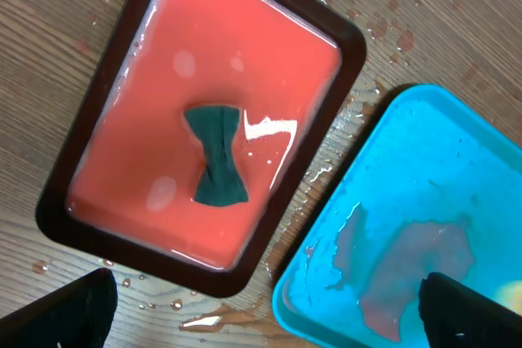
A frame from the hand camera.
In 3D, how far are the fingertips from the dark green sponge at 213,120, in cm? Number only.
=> 19.2
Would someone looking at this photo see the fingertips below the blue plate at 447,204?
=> yes
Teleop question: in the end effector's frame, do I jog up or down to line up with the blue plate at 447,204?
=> down
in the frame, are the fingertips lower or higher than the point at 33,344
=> higher
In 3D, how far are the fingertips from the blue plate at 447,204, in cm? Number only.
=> 33.5
